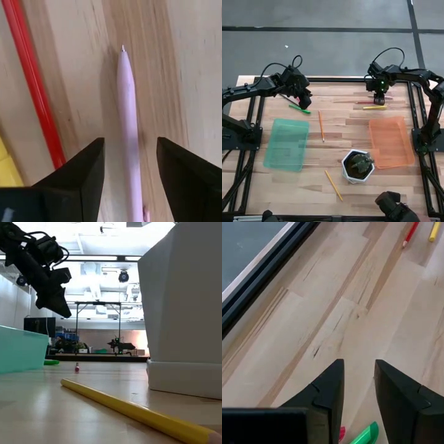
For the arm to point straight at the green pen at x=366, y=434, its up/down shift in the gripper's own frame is 116 millimetres down.
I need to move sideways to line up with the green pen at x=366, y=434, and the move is 13 millimetres right.
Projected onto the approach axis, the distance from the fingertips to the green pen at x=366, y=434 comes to 65 millimetres.
